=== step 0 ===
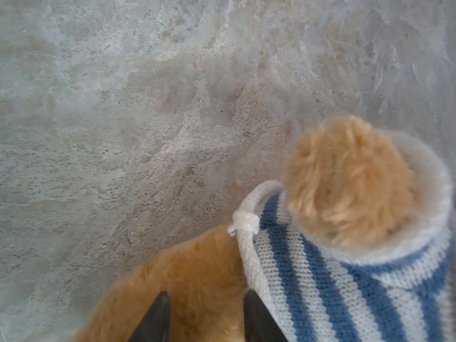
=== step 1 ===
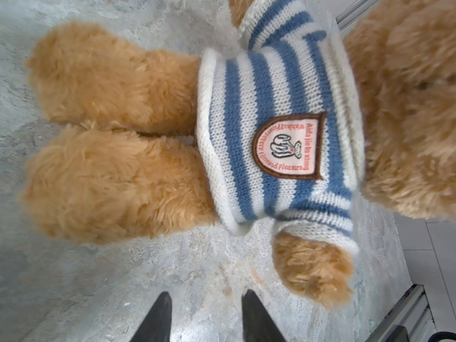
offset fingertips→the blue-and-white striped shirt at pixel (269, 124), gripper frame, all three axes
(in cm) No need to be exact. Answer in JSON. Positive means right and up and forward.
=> {"right_cm": 3, "up_cm": 6, "forward_cm": 5}
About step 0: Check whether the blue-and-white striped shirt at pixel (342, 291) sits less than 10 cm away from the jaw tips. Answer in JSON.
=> {"estimate": true}
